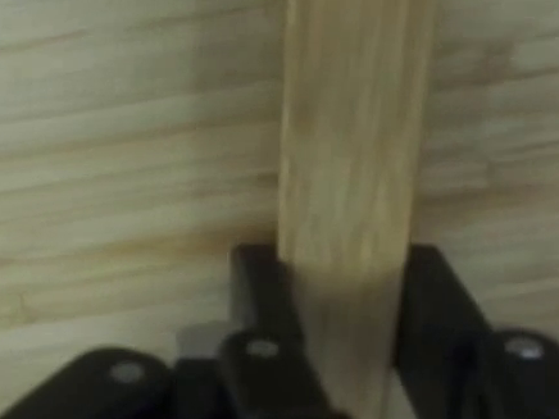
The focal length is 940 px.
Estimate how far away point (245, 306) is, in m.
0.149
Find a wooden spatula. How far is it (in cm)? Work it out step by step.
Pixel: (363, 49)
Endpoints: (284, 77), (427, 91)
Apparent span = √((427 − 284)² + (91 − 77)²) = 144 px
True span ≈ 2.2 cm
Depth = focal length × true span / apparent span = 940 × 2.2 / 144 = 14.4 cm
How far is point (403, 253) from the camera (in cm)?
15.5
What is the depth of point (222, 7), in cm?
15.9
